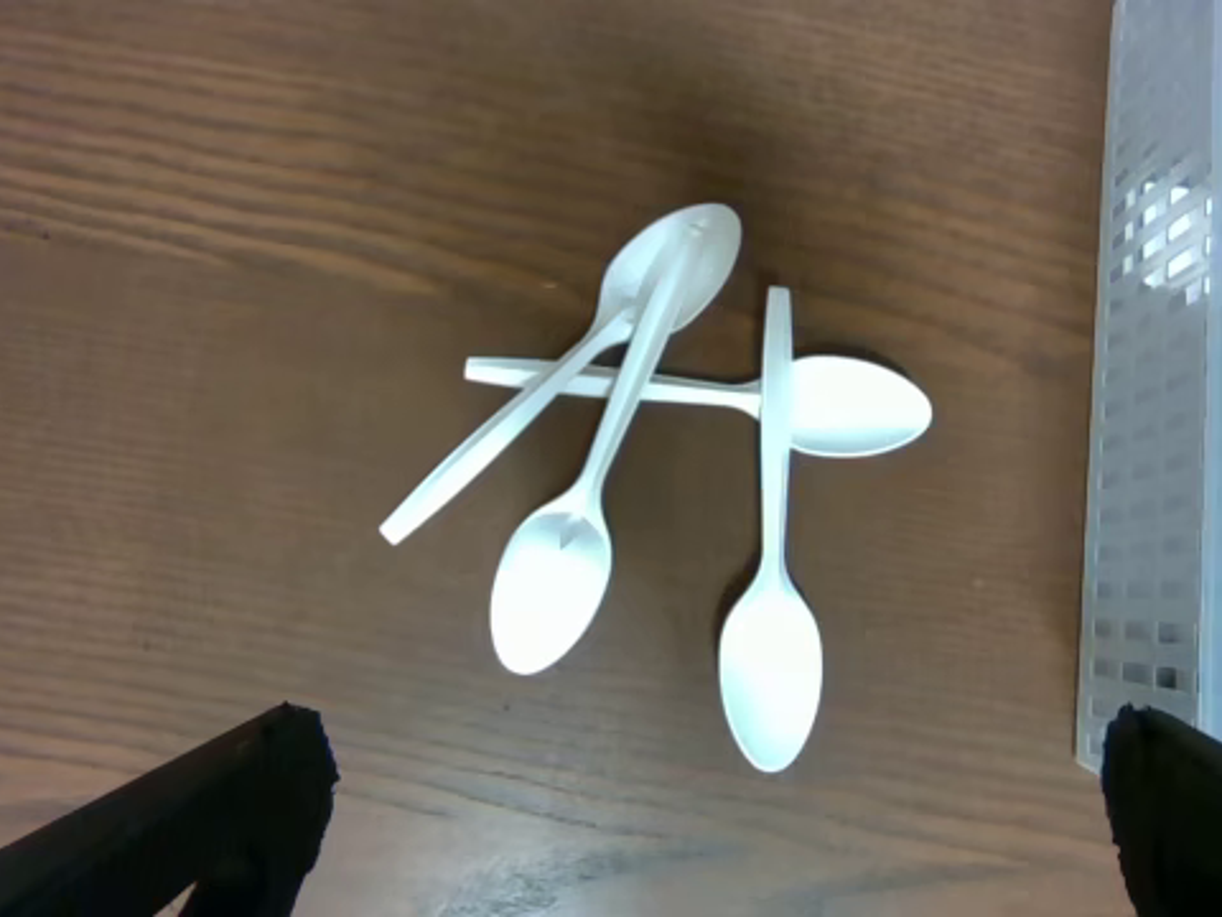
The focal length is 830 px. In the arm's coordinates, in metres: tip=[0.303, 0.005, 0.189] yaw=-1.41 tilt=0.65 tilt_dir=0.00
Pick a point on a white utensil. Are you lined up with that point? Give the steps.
White utensil: at (642, 258)
Going straight down, the gripper lands at: (636, 660)
Gap right in the picture ≈ -0.001 m
Gap up in the picture ≈ 0.143 m
Picture right, in the arm's axes = (cos(yaw), sin(yaw)) = (cos(-1.41), sin(-1.41)) = (0.160, -0.987)
Picture up, in the arm's axes = (-sin(yaw), cos(yaw)) = (0.987, 0.160)
Move = gap right × picture right + gap up × picture up = -0.001 × (0.160, -0.987) + 0.143 × (0.987, 0.160) = (0.141, 0.024) m
Goal = tip + move = (0.303, 0.005) + (0.141, 0.024) = (0.444, 0.029) m
Distance to move = √(0.141² + 0.024²) = 0.143 m
Lined up (within 0.02 m)? 0.143 ≥ 0.02, so no
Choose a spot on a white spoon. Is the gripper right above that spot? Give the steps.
White spoon: at (767, 638)
Going straight down, the gripper lands at: (636, 660)
Gap right in the picture ≈ 0.044 m
Gap up in the picture ≈ 0.008 m
Picture right, in the arm's axes = (cos(yaw), sin(yaw)) = (cos(-1.41), sin(-1.41)) = (0.160, -0.987)
Picture up, in the arm's axes = (-sin(yaw), cos(yaw)) = (0.987, 0.160)
Move = gap right × picture right + gap up × picture up = 0.044 × (0.160, -0.987) + 0.008 × (0.987, 0.160) = (0.015, -0.042) m
Goal = tip + move = (0.303, 0.005) + (0.015, -0.042) = (0.318, -0.037) m
Distance to move = √(0.015² + (-0.042)²) = 0.045 m
Lined up (within 0.02 m)? 0.045 ≥ 0.02, so no
